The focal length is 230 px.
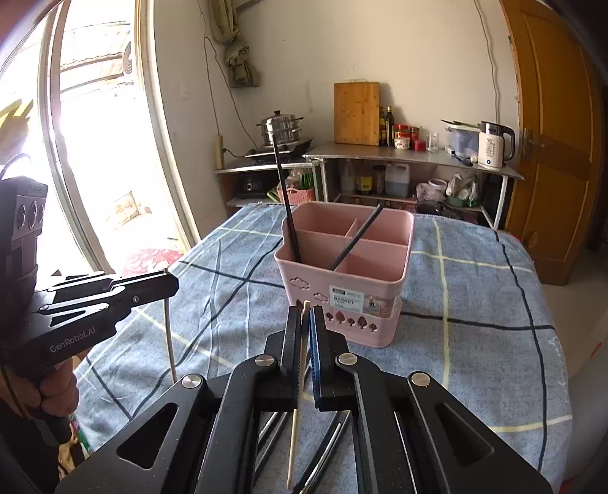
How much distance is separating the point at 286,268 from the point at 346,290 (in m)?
0.073

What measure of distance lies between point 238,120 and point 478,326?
5.945 ft

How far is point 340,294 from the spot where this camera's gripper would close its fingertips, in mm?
126

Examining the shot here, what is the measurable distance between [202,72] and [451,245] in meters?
1.652

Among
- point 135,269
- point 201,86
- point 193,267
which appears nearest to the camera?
point 193,267

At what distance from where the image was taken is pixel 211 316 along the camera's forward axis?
1.122 ft

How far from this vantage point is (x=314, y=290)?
266mm

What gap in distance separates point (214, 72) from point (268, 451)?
72.29 inches

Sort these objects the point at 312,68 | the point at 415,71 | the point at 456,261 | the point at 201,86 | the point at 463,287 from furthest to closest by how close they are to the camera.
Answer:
the point at 312,68 → the point at 201,86 → the point at 415,71 → the point at 456,261 → the point at 463,287

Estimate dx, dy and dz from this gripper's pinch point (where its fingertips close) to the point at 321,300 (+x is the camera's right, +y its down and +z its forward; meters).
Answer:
(0.021, 0.016, 0.142)

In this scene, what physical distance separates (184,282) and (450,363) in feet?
1.541

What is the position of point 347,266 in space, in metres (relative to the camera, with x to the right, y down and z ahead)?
(0.053, 0.014, 0.276)

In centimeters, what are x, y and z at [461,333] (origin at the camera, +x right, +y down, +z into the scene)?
(21.4, 10.6, 25.0)

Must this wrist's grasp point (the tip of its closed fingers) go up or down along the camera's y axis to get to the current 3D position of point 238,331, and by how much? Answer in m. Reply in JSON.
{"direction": "down", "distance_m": 0.070}

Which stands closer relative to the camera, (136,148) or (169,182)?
(169,182)

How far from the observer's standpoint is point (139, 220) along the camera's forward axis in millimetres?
3005

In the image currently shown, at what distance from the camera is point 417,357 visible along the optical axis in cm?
23.9

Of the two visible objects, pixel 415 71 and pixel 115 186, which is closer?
pixel 415 71

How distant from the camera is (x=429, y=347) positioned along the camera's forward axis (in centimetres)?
24.6

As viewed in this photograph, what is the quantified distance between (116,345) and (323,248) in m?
0.395

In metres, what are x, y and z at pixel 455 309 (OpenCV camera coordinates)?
(0.225, 0.079, 0.284)

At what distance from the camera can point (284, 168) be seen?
1246 mm

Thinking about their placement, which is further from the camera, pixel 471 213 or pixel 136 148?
pixel 136 148

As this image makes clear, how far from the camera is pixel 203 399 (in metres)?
0.063

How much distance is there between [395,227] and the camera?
0.879 feet

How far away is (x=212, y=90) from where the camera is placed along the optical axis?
47.12 inches

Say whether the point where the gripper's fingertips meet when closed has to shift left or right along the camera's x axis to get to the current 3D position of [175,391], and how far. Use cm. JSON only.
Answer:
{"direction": "left", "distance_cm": 4.3}
